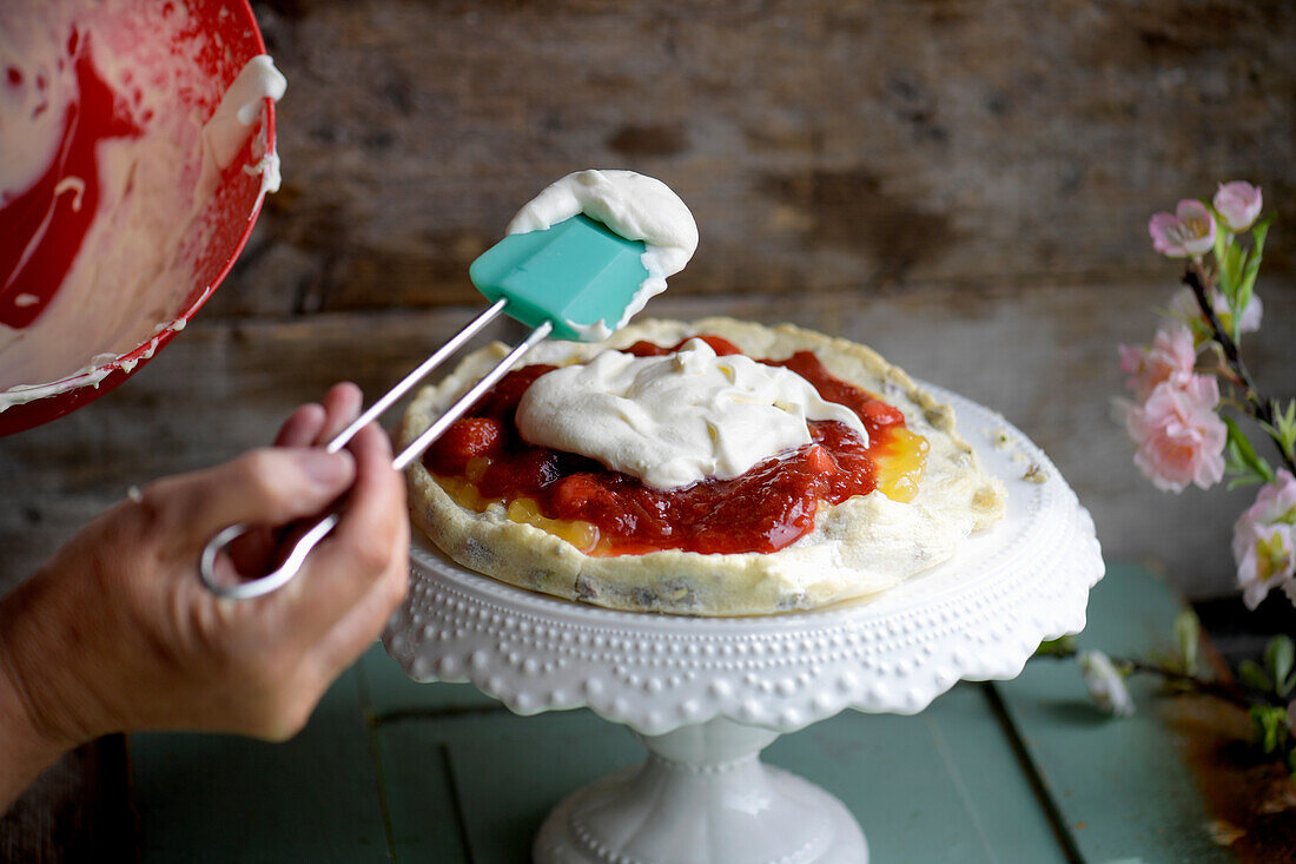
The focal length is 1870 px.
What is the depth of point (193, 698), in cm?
62.9
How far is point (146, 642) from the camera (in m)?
0.622
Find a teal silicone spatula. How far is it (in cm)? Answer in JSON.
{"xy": [517, 289], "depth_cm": 72.8}
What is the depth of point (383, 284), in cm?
110.3
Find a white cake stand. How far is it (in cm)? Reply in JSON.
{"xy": [756, 672], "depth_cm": 68.9}
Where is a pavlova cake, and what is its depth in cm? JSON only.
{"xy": [689, 452], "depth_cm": 74.0}
